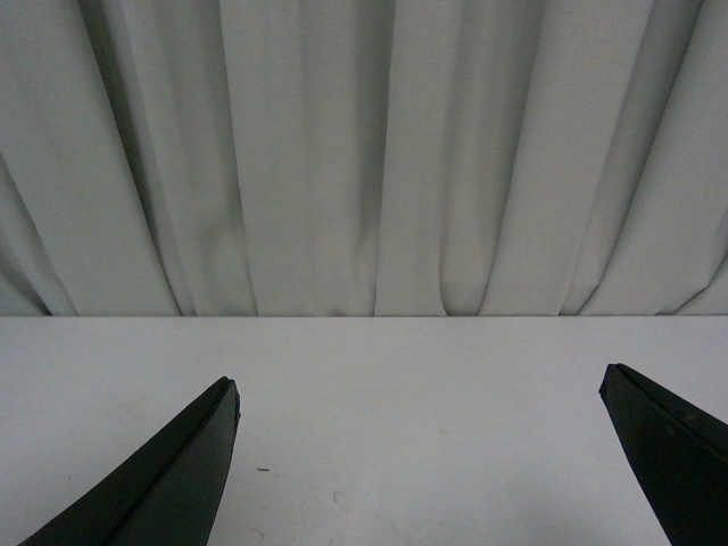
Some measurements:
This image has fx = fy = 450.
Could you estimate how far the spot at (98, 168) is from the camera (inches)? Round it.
Depth: 17 inches.

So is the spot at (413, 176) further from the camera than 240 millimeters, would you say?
Yes.

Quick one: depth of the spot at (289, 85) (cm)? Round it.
I'd say 39 centimeters.

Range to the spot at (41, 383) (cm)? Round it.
I'd say 47 centimeters.

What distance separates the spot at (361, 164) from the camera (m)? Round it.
Roughly 0.45 meters from the viewpoint.

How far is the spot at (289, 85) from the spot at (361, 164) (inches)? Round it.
I'd say 4 inches.

